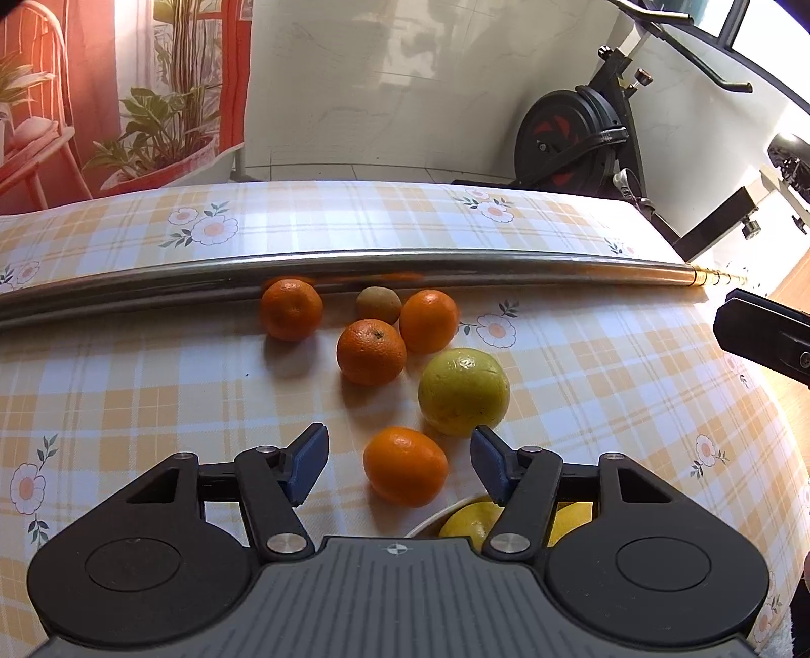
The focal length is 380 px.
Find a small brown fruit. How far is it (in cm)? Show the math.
Location: (378, 302)
Endpoints: (356, 300), (400, 308)
Apparent size = sqrt((400 - 356)**2 + (308 - 300)**2) = 45 px
Real size ~ 2.7 cm
Distance from the camera = focal length * real size / apparent size = 380 * 2.7 / 45 = 22.8 cm
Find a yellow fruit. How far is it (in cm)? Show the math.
Location: (462, 387)
Endpoints: (418, 386), (509, 398)
Apparent size = sqrt((509 - 418)**2 + (398 - 386)**2) = 92 px
Real size ~ 4.7 cm
Distance from the camera = focal length * real size / apparent size = 380 * 4.7 / 92 = 19.4 cm
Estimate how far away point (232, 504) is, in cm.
15.5
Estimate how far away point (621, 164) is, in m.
0.858
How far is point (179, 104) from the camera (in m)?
0.628
